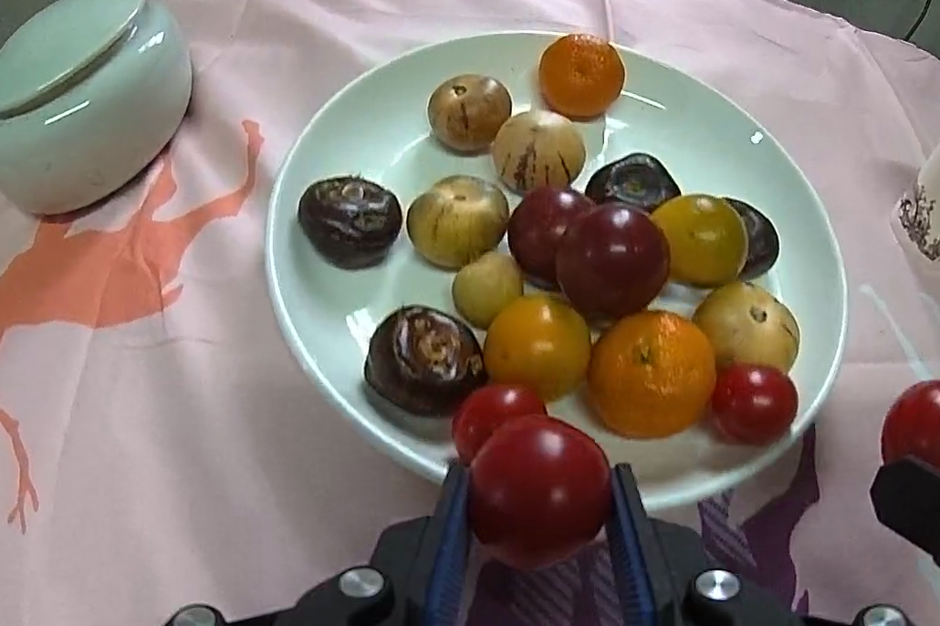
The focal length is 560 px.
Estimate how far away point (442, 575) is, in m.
0.085
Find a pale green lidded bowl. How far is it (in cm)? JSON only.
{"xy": [81, 118], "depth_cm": 18.3}
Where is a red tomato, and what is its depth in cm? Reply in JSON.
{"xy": [539, 492], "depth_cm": 10.5}
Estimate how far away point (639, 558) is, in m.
0.089
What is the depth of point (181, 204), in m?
0.229
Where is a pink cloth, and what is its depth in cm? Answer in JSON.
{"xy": [81, 396], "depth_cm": 18.0}
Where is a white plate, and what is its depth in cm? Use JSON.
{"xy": [720, 122], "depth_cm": 28.3}
